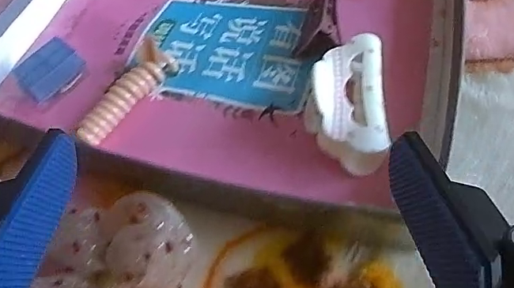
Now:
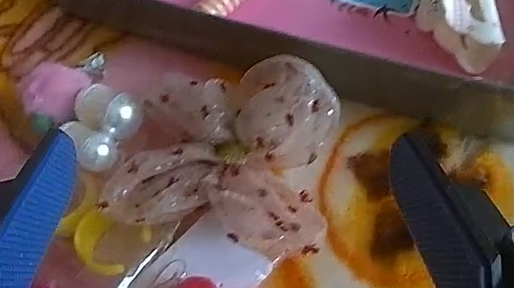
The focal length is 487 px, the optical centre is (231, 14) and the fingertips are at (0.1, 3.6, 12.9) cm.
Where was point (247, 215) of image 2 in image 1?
out of view
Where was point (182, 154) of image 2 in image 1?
[61, 284]
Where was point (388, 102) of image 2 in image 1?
[269, 214]
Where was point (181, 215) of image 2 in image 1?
out of view
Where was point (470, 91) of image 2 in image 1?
[343, 211]
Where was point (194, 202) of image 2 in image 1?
out of view
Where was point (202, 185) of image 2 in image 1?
out of view
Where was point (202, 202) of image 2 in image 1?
out of view
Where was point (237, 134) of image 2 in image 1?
[108, 266]
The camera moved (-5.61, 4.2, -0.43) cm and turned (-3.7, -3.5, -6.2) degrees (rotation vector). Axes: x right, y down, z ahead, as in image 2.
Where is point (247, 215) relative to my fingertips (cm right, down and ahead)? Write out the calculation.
Match in image 1: out of view, so can't triangulate
Depth by eye ≈ 17.4 cm
Right of the camera ≈ 0.6 cm
Down from the camera ≈ 7.7 cm
From the fingertips = (right, down, depth) - fingertips = (0.6, 7.7, 17.4) - (0.1, 3.6, 12.9) = (0.5, 4.1, 4.5) cm
Would closing now pinch that exact spot? no
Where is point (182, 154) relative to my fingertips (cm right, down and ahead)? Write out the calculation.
Match in image 1: (61, 284)
Lens distortion: too large to triangulate
Depth by eye ≈ 20.1 cm
Right of the camera ≈ -2.1 cm
Down from the camera ≈ 6.0 cm
From the fingertips = (right, down, depth) - fingertips = (-2.1, 6.0, 20.1) - (0.1, 3.6, 12.9) = (-2.2, 2.4, 7.2) cm
Would closing now pinch that exact spot? no
